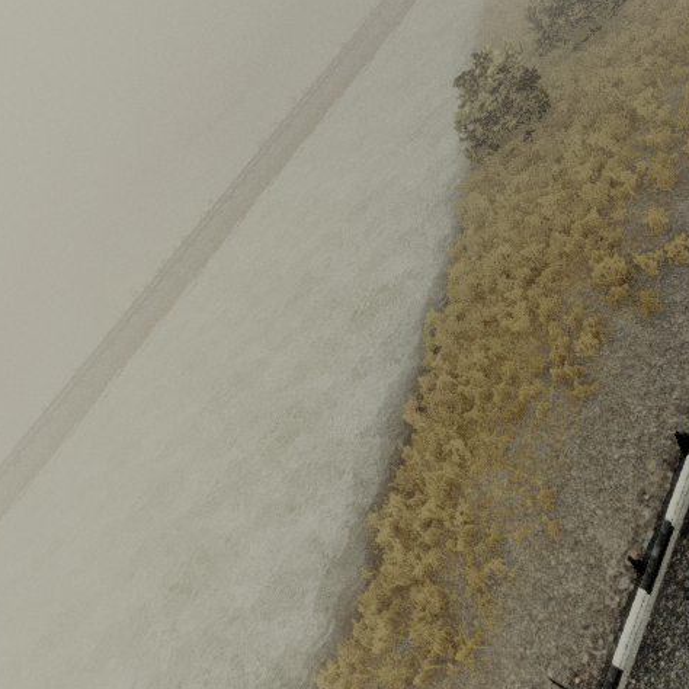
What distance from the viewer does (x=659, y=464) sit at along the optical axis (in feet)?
24.4

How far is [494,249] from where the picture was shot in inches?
513

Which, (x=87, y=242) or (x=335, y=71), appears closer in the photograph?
(x=335, y=71)

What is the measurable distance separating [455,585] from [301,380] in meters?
9.39

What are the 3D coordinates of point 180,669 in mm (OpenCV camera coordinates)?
(-4270, 8560, 12632)

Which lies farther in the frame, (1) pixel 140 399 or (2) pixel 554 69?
(1) pixel 140 399

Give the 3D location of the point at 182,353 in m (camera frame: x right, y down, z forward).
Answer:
(-8.55, 0.49, 25.44)

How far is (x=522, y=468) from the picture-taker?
897cm

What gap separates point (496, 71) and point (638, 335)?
9469 millimetres

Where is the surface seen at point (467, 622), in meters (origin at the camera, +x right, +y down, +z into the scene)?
(2.18, 4.89, 8.06)

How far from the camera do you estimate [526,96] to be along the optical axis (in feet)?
45.8

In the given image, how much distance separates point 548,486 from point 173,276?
28408 mm

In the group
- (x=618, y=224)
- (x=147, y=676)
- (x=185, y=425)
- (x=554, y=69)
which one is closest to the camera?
(x=618, y=224)

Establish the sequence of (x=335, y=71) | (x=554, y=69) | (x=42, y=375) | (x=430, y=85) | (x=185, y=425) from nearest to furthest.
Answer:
(x=554, y=69)
(x=185, y=425)
(x=430, y=85)
(x=335, y=71)
(x=42, y=375)

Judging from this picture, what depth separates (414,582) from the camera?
920 cm

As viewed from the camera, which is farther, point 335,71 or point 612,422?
point 335,71

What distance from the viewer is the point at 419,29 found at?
31570 millimetres

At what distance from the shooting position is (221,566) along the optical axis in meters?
13.9

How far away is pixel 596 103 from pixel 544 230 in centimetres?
480

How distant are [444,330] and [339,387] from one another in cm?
427

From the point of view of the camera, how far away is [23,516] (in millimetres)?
26908

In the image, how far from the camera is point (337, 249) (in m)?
20.6
